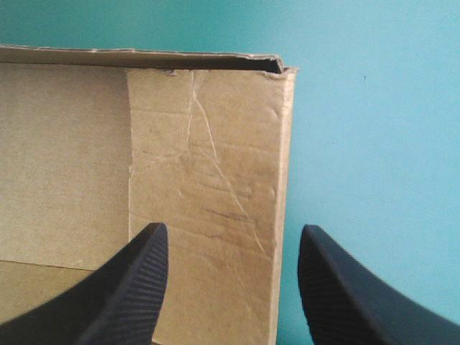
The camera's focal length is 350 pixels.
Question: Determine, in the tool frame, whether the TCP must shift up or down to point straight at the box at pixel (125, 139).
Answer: Down.

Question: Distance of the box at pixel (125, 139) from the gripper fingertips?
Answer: 22.5 centimetres.

